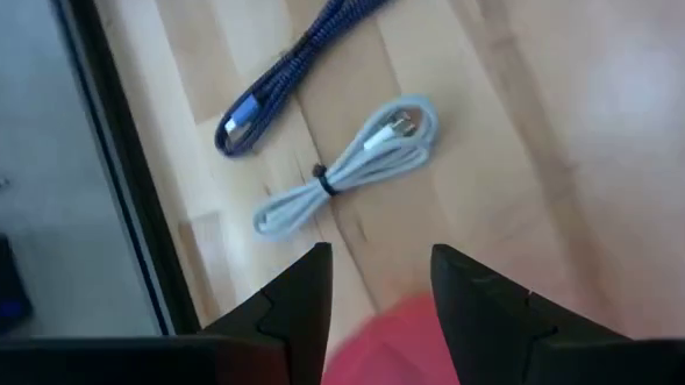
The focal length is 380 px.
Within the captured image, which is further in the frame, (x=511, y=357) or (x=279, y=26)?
(x=279, y=26)

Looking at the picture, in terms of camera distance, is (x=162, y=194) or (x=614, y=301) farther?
(x=162, y=194)

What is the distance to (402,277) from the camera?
193 millimetres

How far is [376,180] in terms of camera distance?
192 mm

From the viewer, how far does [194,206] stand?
0.25 meters

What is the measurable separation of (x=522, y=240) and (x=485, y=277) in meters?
0.10

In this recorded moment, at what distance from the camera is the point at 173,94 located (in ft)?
0.80

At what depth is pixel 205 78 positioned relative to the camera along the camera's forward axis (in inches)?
9.12

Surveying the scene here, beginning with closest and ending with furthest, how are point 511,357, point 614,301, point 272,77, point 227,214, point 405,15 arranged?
point 511,357 → point 614,301 → point 405,15 → point 272,77 → point 227,214

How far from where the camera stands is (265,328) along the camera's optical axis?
2.38 inches

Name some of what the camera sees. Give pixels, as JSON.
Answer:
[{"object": "purple braided cable", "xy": [300, 56]}, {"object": "white bundled cable", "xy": [351, 169]}, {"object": "pink bin", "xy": [404, 348]}]

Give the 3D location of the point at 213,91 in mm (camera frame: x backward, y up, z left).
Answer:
(-230, 62, 78)

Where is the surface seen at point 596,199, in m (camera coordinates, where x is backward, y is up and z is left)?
(-0.152, -0.003, -0.104)

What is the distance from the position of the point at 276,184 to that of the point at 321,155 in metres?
0.03

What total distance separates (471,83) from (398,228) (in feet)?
0.25

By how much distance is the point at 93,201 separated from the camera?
11.03 inches

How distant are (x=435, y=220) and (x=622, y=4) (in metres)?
0.11

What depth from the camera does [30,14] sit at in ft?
0.93
